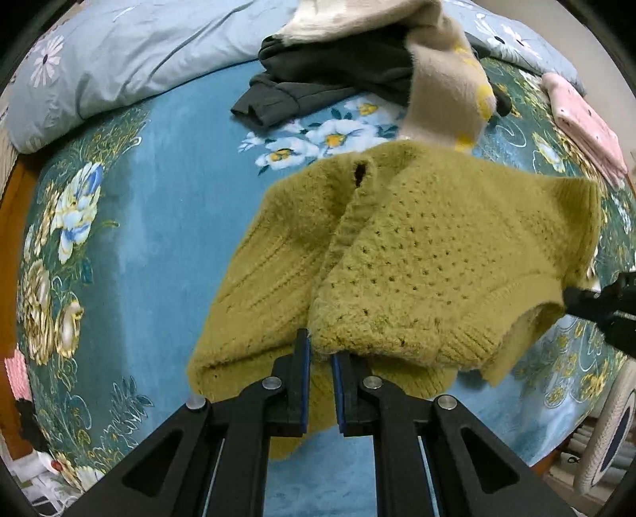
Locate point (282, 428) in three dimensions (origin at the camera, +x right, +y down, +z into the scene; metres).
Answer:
(-0.012, 0.056, 0.072)

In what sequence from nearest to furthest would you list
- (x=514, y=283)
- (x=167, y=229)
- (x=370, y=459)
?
(x=514, y=283), (x=370, y=459), (x=167, y=229)

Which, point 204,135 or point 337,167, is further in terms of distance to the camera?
point 204,135

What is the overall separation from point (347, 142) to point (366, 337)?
23.4 centimetres

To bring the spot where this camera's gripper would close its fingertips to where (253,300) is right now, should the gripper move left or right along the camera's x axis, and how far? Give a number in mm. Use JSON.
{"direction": "left", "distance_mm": 44}

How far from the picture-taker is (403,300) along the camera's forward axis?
0.117 metres

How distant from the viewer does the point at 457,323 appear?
11.0 centimetres

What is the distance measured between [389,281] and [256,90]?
0.300 m

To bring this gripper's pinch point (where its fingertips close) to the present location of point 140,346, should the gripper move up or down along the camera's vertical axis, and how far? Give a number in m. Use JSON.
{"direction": "down", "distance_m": 0.056}

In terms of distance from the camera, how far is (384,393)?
78 mm

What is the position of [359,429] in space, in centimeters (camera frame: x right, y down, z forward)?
(1.5, 5.6, 7.0)

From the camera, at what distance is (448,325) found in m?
0.110

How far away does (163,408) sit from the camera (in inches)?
7.80

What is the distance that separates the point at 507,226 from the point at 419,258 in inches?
3.02

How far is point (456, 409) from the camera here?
0.211ft

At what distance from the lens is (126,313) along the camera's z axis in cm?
22.8

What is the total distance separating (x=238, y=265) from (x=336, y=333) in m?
0.098

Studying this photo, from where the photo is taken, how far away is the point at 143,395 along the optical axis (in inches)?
7.96

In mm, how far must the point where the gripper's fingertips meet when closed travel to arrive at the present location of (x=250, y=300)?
56

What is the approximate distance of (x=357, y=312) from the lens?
0.114 meters

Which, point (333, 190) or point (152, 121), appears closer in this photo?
point (333, 190)

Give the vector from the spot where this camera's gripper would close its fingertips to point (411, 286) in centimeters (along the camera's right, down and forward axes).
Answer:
(4.8, -2.5, -1.1)

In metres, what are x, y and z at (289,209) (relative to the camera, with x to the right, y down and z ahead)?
(-0.019, -0.040, 0.164)

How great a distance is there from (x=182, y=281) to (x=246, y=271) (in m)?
0.115

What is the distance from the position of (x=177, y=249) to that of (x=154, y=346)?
11.2 cm

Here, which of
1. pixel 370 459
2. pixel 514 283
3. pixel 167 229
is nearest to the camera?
pixel 514 283

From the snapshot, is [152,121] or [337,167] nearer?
[337,167]
